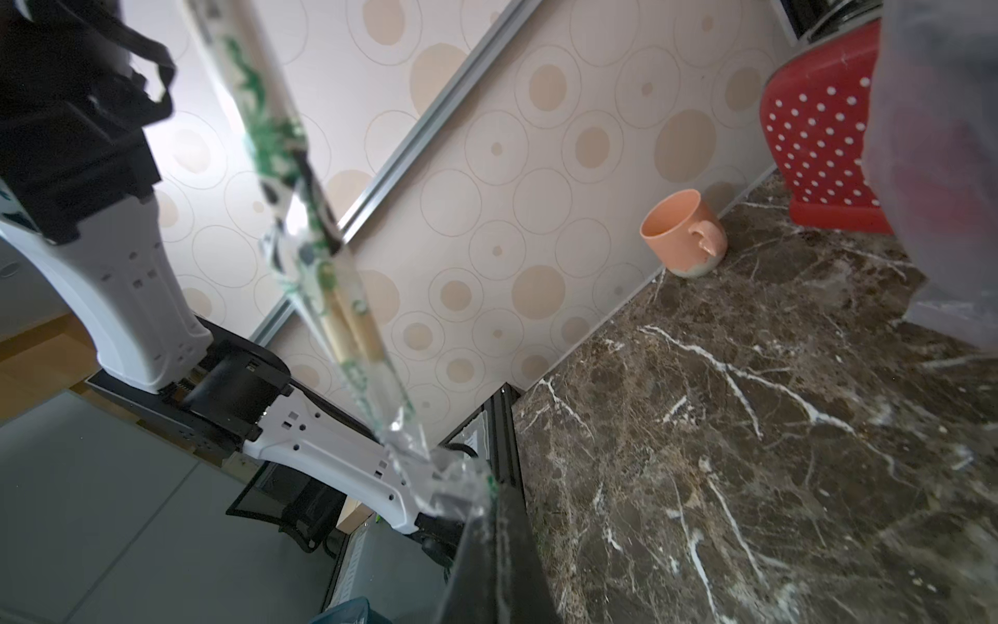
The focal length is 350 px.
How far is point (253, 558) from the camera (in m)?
2.090
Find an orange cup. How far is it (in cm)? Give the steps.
Position in the image: (684, 237)
Endpoints: (661, 201), (709, 271)
Span in pixels = √((709 − 661)² + (271 − 201)²) = 85 px
Physical span ≈ 12.1 cm
Depth = focal length × physical span ÷ span in pixels = 350 × 12.1 ÷ 85 = 49.8 cm
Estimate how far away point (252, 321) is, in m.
0.652
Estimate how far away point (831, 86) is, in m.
0.295
